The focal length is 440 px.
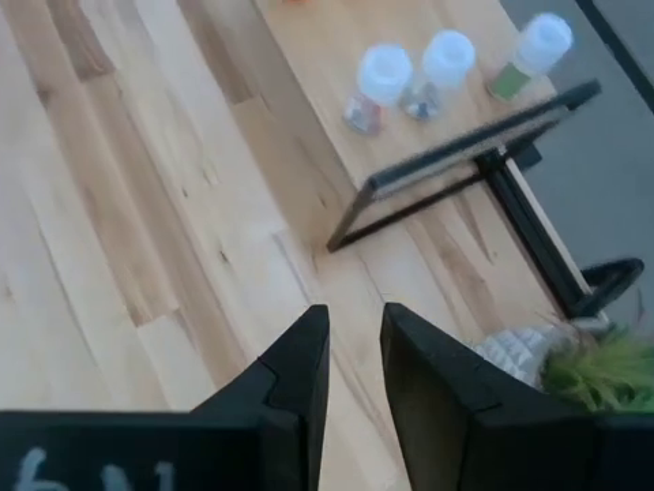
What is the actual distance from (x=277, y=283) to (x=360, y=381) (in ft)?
0.41

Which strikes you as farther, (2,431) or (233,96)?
(233,96)

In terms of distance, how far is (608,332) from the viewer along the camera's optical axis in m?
0.34

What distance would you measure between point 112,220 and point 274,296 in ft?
0.58

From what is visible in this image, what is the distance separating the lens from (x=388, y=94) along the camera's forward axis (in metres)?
0.29

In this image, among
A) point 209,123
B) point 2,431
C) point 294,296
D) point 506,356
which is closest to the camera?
point 2,431

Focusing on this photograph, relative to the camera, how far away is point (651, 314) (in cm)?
135.7

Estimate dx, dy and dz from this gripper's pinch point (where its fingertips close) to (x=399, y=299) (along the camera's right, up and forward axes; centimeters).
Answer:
(6.7, -3.6, 35.1)

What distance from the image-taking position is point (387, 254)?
1.542ft

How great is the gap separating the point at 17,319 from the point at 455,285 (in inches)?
16.87

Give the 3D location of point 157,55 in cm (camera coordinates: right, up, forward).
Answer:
(-18.8, 21.0, 48.6)

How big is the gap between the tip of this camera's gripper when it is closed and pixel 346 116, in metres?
0.25

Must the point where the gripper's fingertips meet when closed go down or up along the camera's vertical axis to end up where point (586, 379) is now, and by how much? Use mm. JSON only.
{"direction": "down", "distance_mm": 73}

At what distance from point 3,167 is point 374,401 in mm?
432

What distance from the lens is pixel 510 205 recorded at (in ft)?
1.63

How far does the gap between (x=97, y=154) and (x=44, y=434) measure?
0.48 metres

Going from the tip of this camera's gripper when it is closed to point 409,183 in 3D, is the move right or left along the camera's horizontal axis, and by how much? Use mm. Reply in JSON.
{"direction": "right", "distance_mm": 52}

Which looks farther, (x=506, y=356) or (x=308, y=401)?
(x=506, y=356)

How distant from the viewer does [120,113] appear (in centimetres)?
46.2

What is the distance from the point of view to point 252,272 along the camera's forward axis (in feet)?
1.45

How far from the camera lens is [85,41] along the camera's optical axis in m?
0.48

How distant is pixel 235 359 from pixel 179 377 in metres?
0.05

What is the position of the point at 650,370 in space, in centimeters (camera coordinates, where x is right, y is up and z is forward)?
(22.0, -8.5, 30.5)

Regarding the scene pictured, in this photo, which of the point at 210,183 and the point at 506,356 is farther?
the point at 210,183

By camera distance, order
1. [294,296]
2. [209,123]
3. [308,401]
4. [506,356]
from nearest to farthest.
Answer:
[308,401] < [506,356] < [294,296] < [209,123]

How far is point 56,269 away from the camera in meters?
0.41

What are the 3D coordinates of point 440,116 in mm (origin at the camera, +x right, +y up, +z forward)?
(88, 100, 348)
